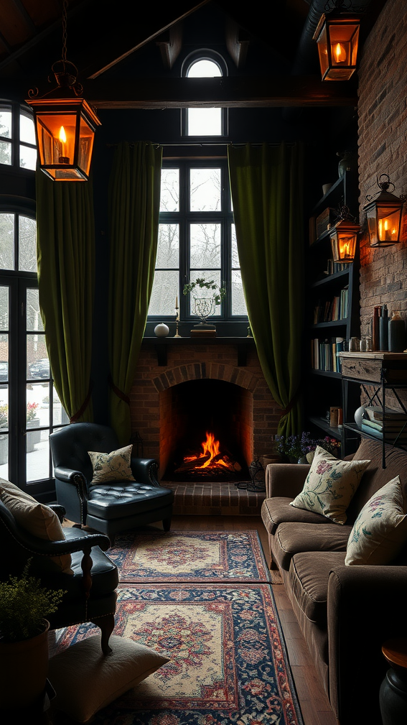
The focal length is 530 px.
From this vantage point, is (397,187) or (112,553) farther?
(112,553)

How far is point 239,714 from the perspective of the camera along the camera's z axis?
232cm

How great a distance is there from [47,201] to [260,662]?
419 cm

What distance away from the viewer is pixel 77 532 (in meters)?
3.14

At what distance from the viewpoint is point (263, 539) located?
4.46m

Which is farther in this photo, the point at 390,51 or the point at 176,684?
the point at 390,51

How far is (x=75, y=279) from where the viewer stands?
511 centimetres

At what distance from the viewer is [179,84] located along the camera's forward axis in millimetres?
4631

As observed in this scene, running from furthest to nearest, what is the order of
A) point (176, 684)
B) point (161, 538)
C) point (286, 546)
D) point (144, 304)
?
point (144, 304)
point (161, 538)
point (286, 546)
point (176, 684)

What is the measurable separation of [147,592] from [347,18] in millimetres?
3546

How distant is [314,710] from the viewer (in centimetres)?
234

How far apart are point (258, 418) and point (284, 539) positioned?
2464mm

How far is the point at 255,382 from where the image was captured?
5534mm

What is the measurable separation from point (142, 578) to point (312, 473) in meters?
1.40

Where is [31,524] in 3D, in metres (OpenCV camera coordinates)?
(-0.84, 0.78, 2.59)

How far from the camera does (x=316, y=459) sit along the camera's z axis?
3714 millimetres

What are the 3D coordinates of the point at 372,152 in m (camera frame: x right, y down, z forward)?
(1.23, -1.53, 3.88)

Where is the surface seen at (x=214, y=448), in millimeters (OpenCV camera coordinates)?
(133, 990, 6184)

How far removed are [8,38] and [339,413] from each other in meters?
4.24

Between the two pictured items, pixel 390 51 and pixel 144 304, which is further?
pixel 144 304

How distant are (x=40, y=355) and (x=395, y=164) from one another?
3.48 m

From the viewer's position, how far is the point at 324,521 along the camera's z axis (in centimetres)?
338

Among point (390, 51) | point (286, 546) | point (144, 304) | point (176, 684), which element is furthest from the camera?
point (144, 304)
